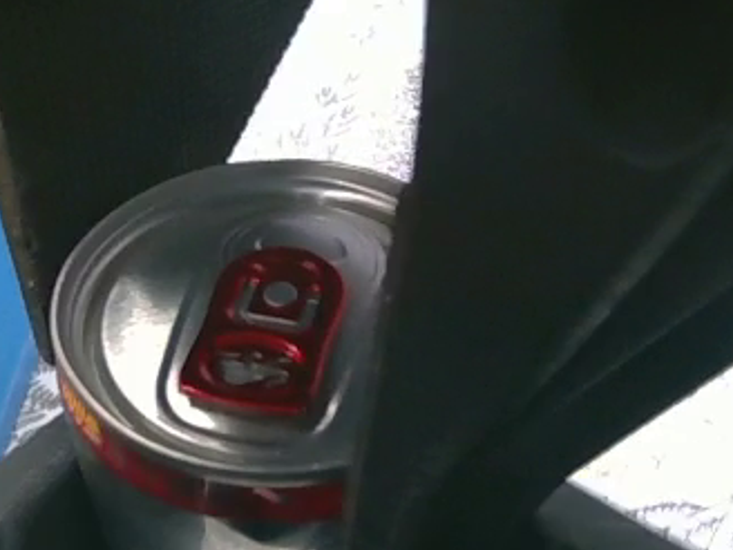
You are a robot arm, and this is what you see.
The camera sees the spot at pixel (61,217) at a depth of 10.4 cm.
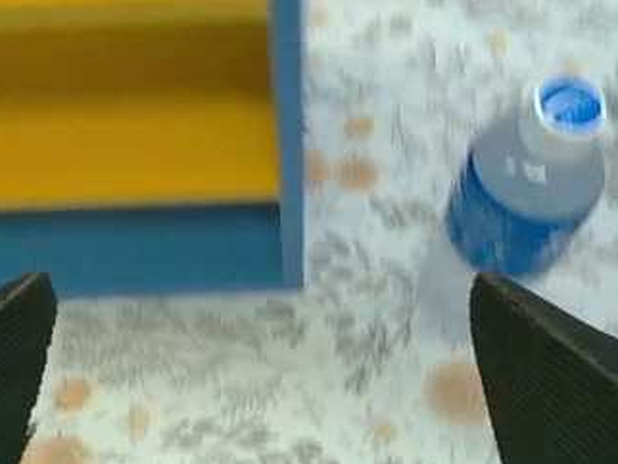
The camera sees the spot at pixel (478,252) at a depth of 37.5 cm.
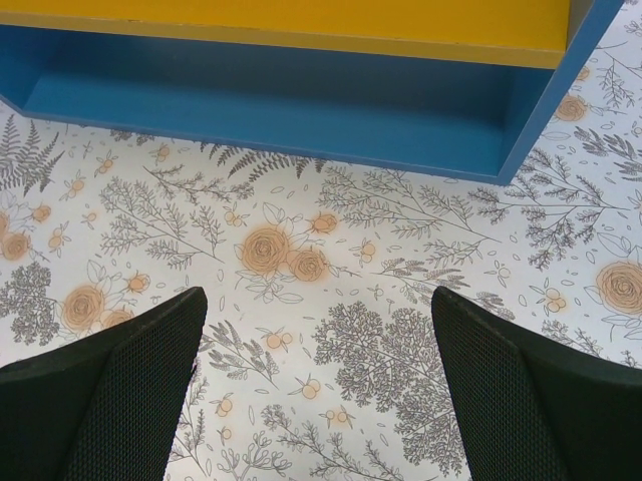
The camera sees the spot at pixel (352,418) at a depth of 28.6 cm.
